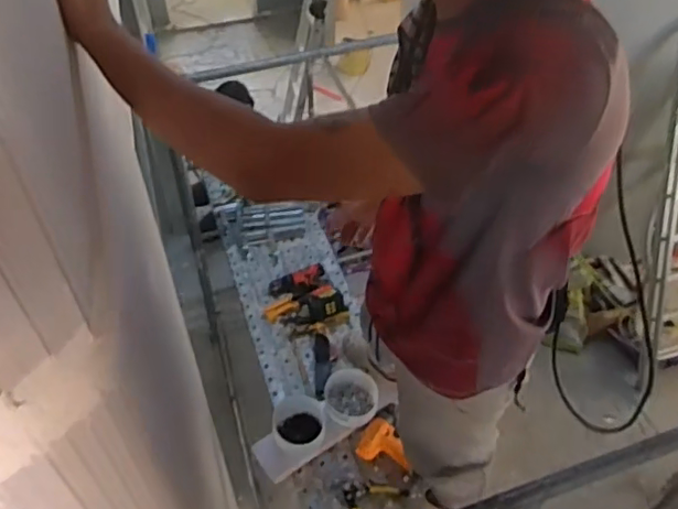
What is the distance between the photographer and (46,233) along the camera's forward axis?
1.407 feet

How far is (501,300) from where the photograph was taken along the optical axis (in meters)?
0.80

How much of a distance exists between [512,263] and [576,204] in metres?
0.10

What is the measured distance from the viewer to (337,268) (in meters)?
2.27

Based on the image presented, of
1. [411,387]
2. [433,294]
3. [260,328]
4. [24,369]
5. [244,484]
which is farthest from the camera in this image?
[244,484]

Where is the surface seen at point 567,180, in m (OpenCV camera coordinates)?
(0.232, -0.076, 0.651)

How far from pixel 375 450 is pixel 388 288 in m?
0.97

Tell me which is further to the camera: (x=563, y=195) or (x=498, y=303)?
(x=498, y=303)

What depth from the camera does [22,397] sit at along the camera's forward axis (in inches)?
18.53

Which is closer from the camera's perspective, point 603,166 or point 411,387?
point 603,166

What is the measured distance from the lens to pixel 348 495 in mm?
1701

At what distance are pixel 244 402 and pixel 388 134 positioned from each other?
1.91 metres

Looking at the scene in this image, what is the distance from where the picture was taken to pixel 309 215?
7.724 ft

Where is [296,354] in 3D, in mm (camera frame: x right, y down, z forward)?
(-141, 325, 2027)

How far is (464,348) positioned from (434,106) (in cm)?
42.8

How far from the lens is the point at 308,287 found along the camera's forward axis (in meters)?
2.18

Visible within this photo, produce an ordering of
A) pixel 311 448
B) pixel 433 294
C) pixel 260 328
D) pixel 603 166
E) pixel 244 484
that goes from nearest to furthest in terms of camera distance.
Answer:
pixel 603 166, pixel 433 294, pixel 311 448, pixel 260 328, pixel 244 484

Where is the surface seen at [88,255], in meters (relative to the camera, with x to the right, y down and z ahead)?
(-0.221, 0.001, 0.537)

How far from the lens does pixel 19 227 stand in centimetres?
40.3

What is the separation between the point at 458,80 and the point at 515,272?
29.5 cm

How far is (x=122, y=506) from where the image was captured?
69.1 centimetres

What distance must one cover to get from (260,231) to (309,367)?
622 mm

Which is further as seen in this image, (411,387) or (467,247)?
(411,387)
